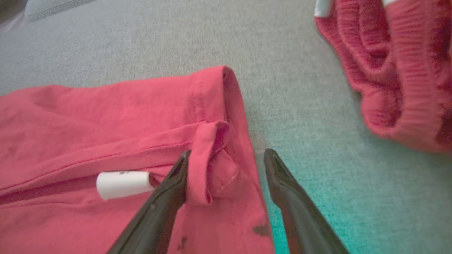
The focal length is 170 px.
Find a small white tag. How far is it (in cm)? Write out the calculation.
Pixel: (122, 183)
Opposite edges: (96, 187), (149, 178)
Size in pixels = sqrt((149 - 96)^2 + (187 - 178)^2) = 54 px
True size: about 2.8 cm
Depth = focal length * true size / size in pixels = 170 * 2.8 / 54 = 8.8 cm
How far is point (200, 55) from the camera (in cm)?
14.0
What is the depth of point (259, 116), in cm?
11.3
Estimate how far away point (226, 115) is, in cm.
10.5
